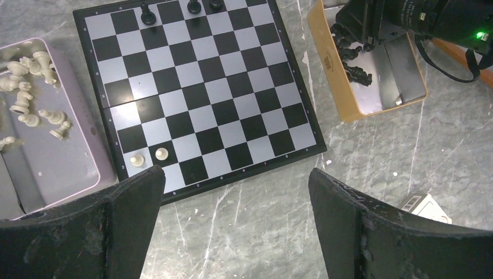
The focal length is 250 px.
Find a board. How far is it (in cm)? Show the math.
Location: (202, 96)
Edge pixels: (102, 112), (293, 54)
Apparent size = √((293 - 102)² + (112 - 54)²) = 200 px
Physical size ≈ 27.9 cm
Distance from the camera = focal length × physical size / apparent size = 250 × 27.9 / 200 = 34.9 cm
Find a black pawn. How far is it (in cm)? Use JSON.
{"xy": [147, 17], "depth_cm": 33.7}
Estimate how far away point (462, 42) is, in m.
0.234
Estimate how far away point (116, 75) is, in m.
0.332
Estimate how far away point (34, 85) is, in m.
0.327
